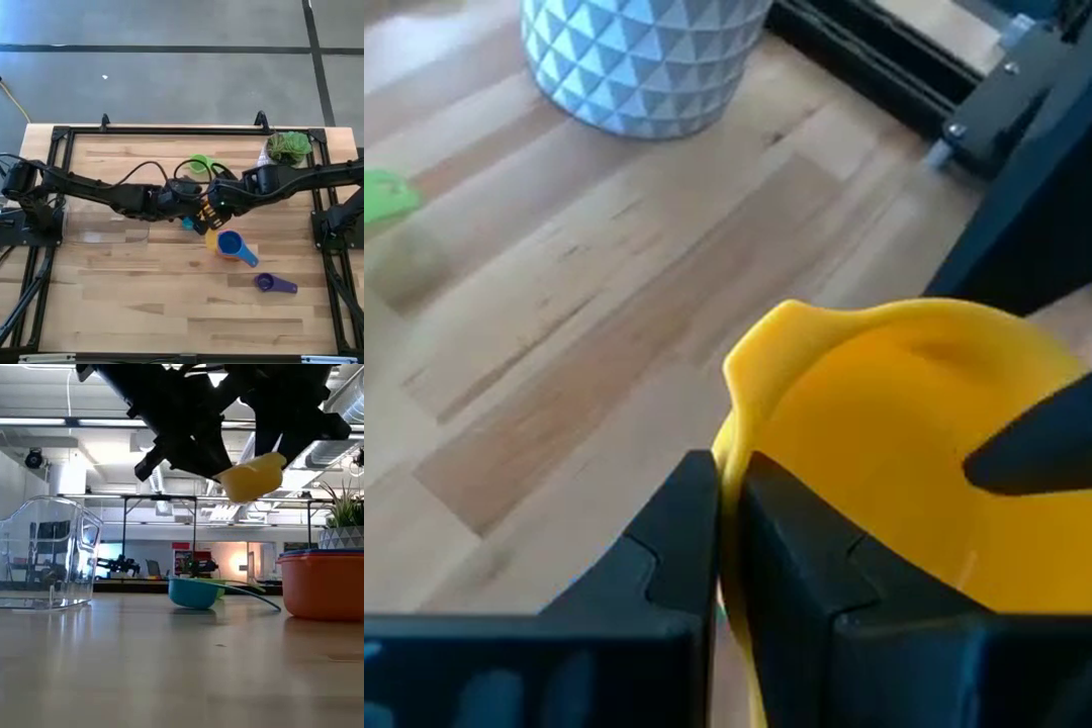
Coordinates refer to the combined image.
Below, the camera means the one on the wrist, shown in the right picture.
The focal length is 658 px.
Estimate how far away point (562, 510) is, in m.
0.256
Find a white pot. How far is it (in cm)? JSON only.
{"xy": [633, 49], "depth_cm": 31.9}
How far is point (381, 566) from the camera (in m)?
0.230
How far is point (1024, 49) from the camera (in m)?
0.481
